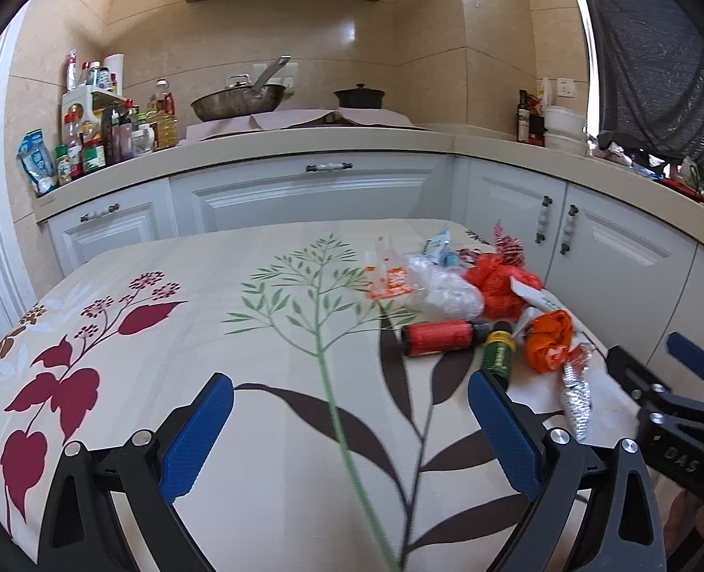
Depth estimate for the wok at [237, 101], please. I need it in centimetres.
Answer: 67.9 cm.
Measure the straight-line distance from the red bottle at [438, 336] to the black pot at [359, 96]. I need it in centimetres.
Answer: 97.0 cm.
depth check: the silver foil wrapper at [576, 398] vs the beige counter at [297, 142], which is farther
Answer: The beige counter.
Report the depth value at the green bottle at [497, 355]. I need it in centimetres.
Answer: 17.6 cm.
